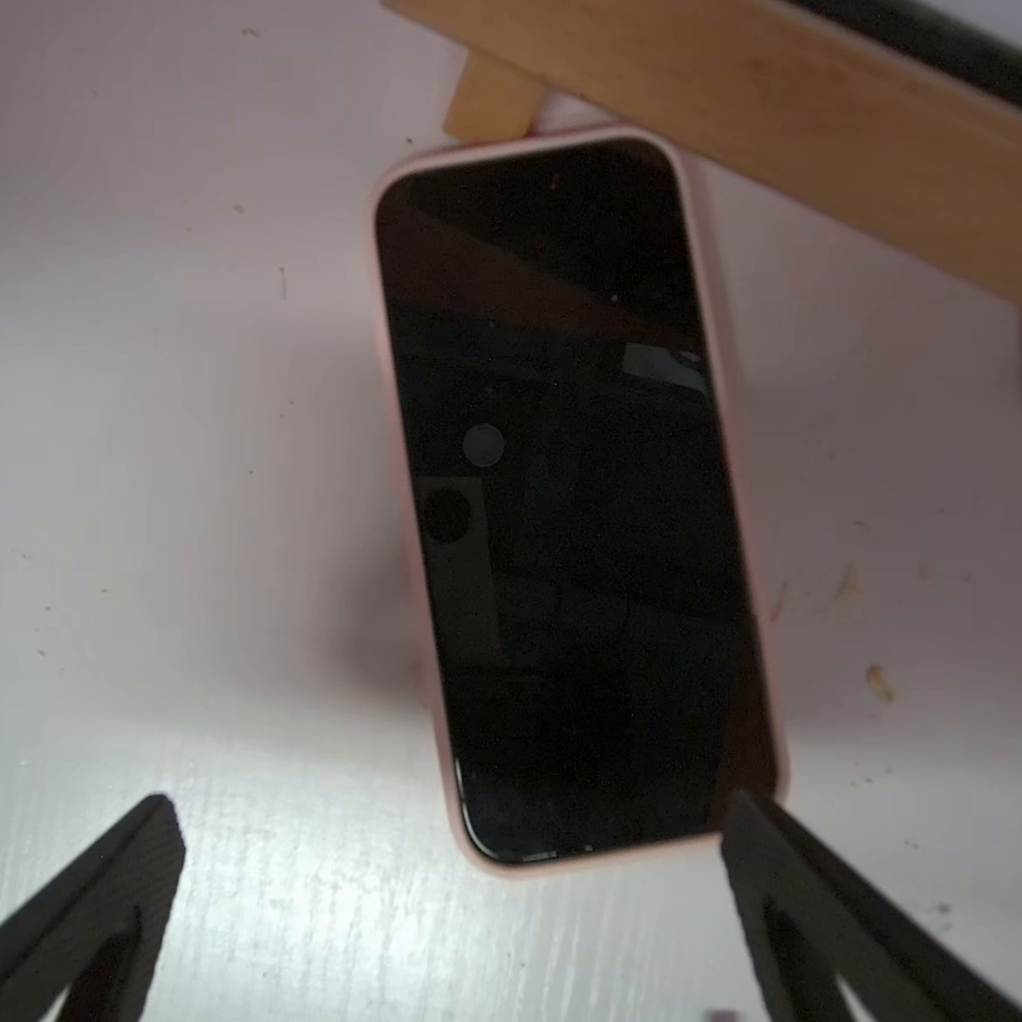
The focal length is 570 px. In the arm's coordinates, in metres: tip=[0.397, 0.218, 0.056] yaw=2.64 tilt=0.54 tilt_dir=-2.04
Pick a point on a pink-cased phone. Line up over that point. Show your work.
Pink-cased phone: pixel (757, 764)
Where the gripper would land: (449, 754)
Gap right in the image ≈ 0.069 m
Gap up in the image ≈ -0.001 m
Image right, in the arm's axes = (cos(yaw), sin(yaw)) = (cos(2.64), sin(2.64)) = (-0.877, 0.481)
Image up, in the arm's axes = (-sin(yaw), cos(yaw)) = (-0.481, -0.877)
Move = gap right × image right + gap up × image up = 0.069 × (-0.877, 0.481) + (-0.001) × (-0.481, -0.877) = (-0.060, 0.034) m
Target = tip + move = (0.397, 0.218) + (-0.060, 0.034) = (0.337, 0.252) m
Distance to move = √((-0.060)² + 0.034²) = 0.069 m
Lined up before moving (within 0.02 m)? 0.069 ≥ 0.02, so no
